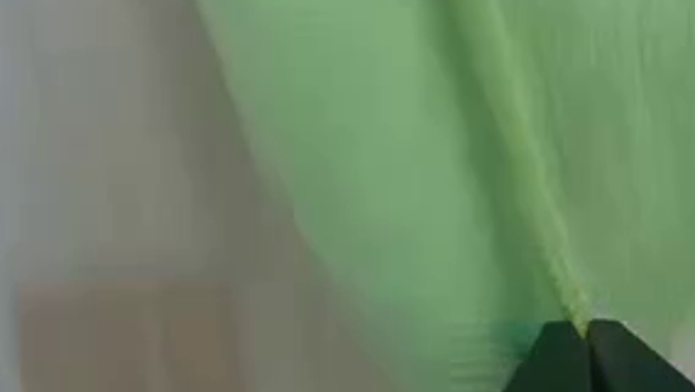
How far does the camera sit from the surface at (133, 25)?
15.7 cm
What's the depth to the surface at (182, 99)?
15.8 cm
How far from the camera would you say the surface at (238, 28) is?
15.7 cm
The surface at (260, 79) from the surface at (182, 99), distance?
1.5 cm
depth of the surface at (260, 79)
15.8 cm
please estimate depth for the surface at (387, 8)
15.7 cm
